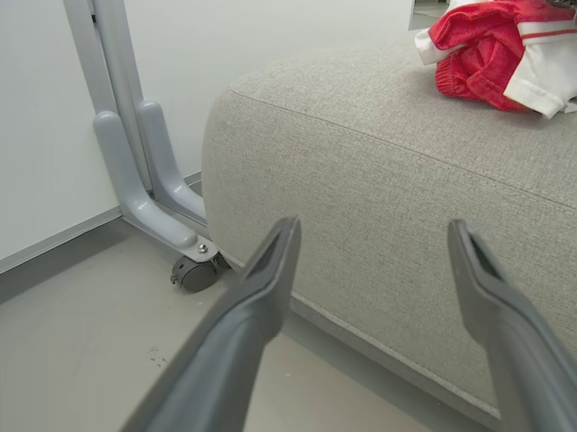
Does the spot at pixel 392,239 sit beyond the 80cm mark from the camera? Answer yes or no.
no
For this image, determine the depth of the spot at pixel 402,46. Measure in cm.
Its depth is about 50.4cm.
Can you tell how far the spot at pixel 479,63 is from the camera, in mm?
319mm.
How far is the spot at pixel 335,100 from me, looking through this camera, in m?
The depth is 0.387m.
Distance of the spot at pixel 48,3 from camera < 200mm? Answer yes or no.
no
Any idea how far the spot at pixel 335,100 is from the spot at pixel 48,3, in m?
Around 0.424m, point to point.
